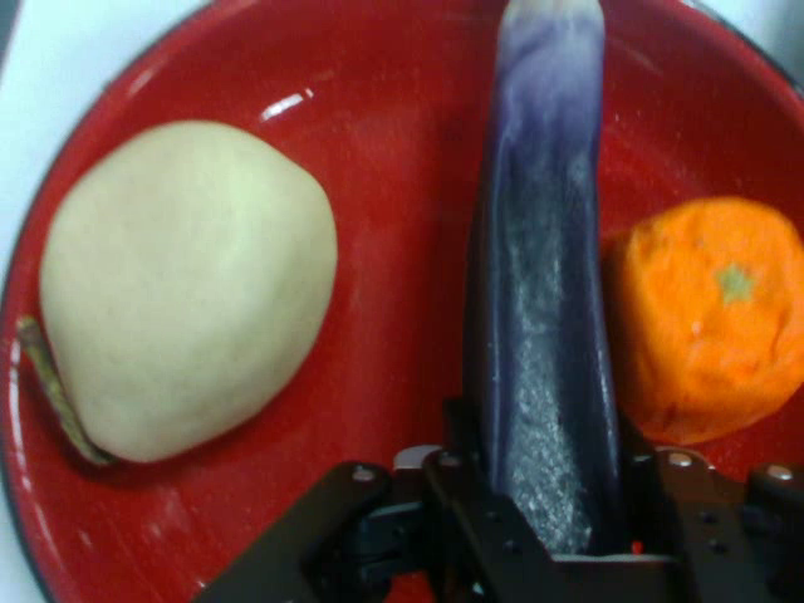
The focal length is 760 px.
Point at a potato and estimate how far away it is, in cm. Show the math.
Pixel: (190, 288)
Opposite edges: (33, 362), (329, 207)
Span in the image = sqrt((329 - 33)**2 + (362 - 207)**2) = 334 px
Actual span ~ 8.8 cm
Distance = focal length * actual span / span in the image = 760 * 8.8 / 334 = 20.0 cm
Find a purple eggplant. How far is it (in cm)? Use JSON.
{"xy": [543, 288], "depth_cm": 16.8}
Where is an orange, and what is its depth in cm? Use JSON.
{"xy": [711, 314], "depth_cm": 18.3}
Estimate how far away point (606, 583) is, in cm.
10.7
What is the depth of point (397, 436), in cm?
23.3
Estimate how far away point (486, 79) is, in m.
0.254
